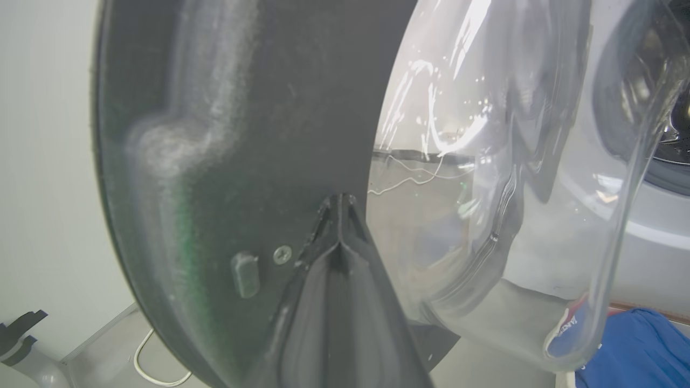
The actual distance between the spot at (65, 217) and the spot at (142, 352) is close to 40.0 centimetres.
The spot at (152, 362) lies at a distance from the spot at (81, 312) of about 20.8 centimetres.
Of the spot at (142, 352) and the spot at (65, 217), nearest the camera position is the spot at (65, 217).
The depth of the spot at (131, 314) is 75.8 centimetres.
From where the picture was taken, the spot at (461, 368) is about 50.9 centimetres away.
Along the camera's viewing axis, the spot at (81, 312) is 59.5 centimetres out.
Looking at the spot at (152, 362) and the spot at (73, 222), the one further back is the spot at (152, 362).
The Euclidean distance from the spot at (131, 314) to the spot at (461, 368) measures 89.7 centimetres.
